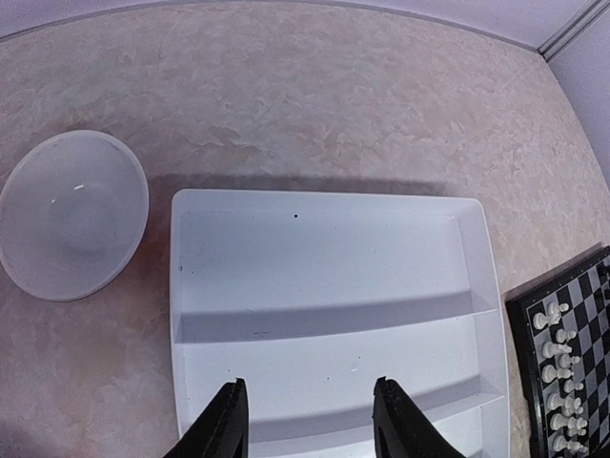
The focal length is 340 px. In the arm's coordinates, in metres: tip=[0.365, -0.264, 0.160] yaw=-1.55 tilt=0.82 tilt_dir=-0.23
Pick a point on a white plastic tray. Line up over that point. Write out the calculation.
White plastic tray: at (310, 295)
Where the gripper would land: (255, 365)
Offset right in the image ≈ 0.041 m
Offset up in the image ≈ 0.054 m
Image right, in the arm's axes = (cos(yaw), sin(yaw)) = (cos(-1.55), sin(-1.55)) = (0.021, -1.000)
Image up, in the arm's axes = (-sin(yaw), cos(yaw)) = (1.000, 0.021)
Move = offset right · image right + offset up · image up = 0.041 · (0.021, -1.000) + 0.054 · (1.000, 0.021) = (0.055, -0.040) m
Target = tip + move = (0.365, -0.264) + (0.055, -0.040) = (0.420, -0.304) m
Length of the move = √(0.055² + (-0.040)²) = 0.068 m
Lined up before moving (within 0.02 m)? 0.068 ≥ 0.02, so no
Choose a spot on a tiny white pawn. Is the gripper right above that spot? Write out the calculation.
Tiny white pawn: at (566, 362)
Where the gripper would land: (255, 365)
Offset right in the image ≈ 0.335 m
Offset up in the image ≈ -0.036 m
Image right, in the arm's axes = (cos(yaw), sin(yaw)) = (cos(-1.55), sin(-1.55)) = (0.021, -1.000)
Image up, in the arm's axes = (-sin(yaw), cos(yaw)) = (1.000, 0.021)
Move = offset right · image right + offset up · image up = 0.335 · (0.021, -1.000) + (-0.036) · (1.000, 0.021) = (-0.029, -0.336) m
Target = tip + move = (0.365, -0.264) + (-0.029, -0.336) = (0.336, -0.600) m
Length of the move = √((-0.029)² + (-0.336)²) = 0.337 m
Lined up (within 0.02 m)? 0.337 ≥ 0.02, so no
